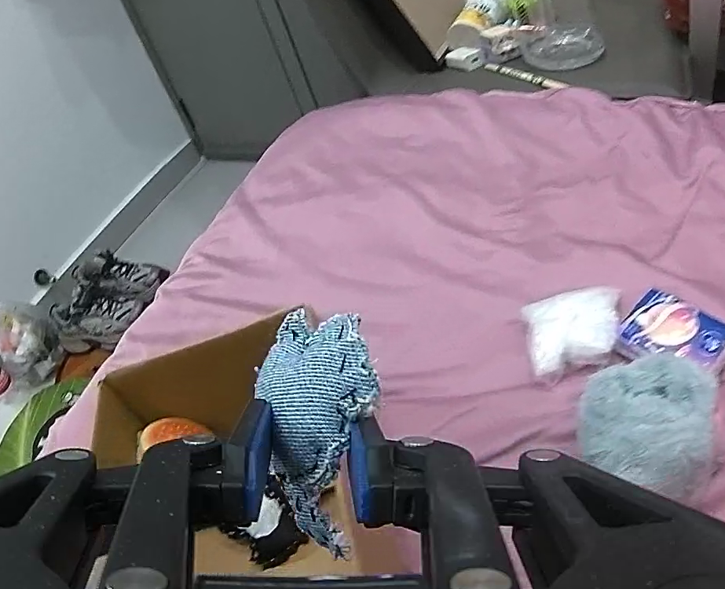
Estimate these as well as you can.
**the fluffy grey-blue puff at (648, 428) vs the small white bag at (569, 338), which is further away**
the small white bag

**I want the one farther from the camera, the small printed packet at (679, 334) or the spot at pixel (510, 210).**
the spot at pixel (510, 210)

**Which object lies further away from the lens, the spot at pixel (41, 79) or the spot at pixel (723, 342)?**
the spot at pixel (41, 79)

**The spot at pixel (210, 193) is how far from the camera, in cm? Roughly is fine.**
160 centimeters

